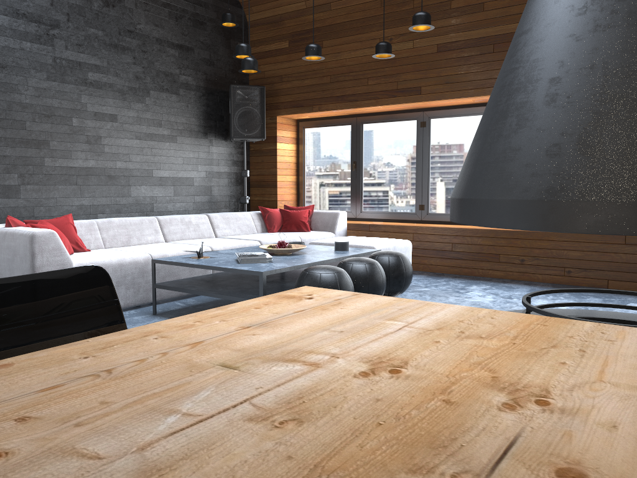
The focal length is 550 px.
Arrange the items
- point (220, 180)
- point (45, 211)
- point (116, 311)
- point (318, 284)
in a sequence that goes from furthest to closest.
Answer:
point (220, 180)
point (45, 211)
point (318, 284)
point (116, 311)

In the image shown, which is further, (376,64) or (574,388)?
(376,64)

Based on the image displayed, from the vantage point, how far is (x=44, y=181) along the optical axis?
5.46 m

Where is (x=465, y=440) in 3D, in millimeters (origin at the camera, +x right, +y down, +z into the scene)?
(145, 200, 544)

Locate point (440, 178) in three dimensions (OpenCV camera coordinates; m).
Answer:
(1.49, -0.72, 6.77)

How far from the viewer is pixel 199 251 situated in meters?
4.32

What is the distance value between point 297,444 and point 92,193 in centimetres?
591

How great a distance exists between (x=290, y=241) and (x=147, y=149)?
2045 mm

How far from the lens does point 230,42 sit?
7.46 m

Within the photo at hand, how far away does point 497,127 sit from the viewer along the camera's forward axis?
1.79m

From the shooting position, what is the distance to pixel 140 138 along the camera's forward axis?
20.9ft

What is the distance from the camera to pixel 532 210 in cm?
157

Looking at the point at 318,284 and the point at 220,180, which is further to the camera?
the point at 220,180

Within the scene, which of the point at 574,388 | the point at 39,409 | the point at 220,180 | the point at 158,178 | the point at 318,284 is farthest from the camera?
the point at 220,180

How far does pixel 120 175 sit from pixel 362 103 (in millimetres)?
2985

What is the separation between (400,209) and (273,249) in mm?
3080

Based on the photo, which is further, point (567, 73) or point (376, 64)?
point (376, 64)

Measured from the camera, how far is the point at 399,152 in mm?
7062

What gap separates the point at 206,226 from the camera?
19.6ft

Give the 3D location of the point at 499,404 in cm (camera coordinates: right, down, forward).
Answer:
(21, 19, 63)

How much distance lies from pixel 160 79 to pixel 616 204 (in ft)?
19.8

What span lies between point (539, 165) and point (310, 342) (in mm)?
1020

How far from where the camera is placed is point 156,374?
74 centimetres
